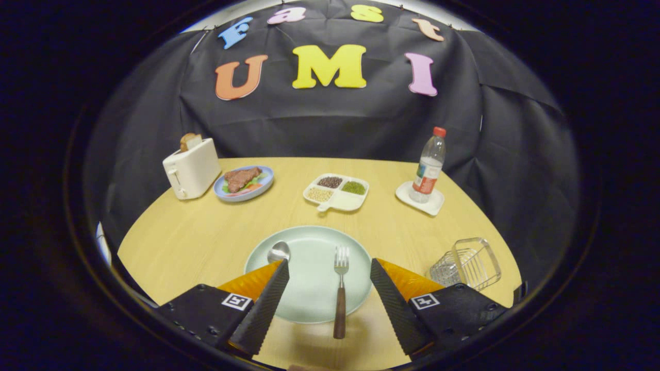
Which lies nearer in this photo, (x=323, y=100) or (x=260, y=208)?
(x=260, y=208)

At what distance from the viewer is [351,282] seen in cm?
21.8

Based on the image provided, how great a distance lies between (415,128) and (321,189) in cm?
66.7

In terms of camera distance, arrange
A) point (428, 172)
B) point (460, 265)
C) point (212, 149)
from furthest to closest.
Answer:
point (212, 149), point (428, 172), point (460, 265)

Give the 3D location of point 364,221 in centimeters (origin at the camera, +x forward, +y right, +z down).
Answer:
(36.1, 6.7, 8.2)

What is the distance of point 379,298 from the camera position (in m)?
0.19

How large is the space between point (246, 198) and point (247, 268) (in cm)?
24.2

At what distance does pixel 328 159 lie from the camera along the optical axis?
0.70m

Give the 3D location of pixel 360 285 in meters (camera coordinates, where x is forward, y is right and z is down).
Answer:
(0.212, 0.040, 0.167)

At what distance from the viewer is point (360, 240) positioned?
1.015 ft

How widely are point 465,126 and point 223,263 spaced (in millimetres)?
1215

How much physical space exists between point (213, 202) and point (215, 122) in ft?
2.05

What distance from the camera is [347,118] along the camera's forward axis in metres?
0.74

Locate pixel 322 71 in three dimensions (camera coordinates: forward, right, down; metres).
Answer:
(0.602, -0.061, -0.659)

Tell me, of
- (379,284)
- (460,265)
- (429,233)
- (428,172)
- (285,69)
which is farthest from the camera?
(285,69)

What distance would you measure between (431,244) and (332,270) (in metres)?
0.21

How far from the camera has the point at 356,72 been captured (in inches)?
24.01

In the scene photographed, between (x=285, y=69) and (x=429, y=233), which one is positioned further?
(x=285, y=69)

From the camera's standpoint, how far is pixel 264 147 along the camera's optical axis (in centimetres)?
79.0

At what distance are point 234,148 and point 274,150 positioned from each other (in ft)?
0.78

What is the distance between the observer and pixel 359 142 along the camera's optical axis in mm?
806

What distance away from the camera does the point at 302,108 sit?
0.70 m
